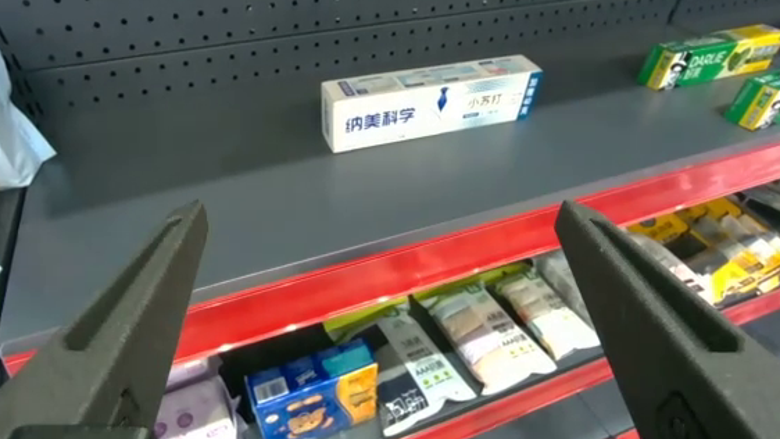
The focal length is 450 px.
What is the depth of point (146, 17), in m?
0.464
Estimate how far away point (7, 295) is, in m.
0.318
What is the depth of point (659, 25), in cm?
70.3
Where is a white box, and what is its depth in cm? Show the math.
Location: (432, 102)
Opposite edges: (427, 66), (437, 134)
Size in the image = √((437 - 427)² + (134 - 66)²) = 69 px
Physical size ≈ 6.7 cm
Distance = focal length · physical size / size in the image = 450 · 6.7 / 69 = 43.7 cm
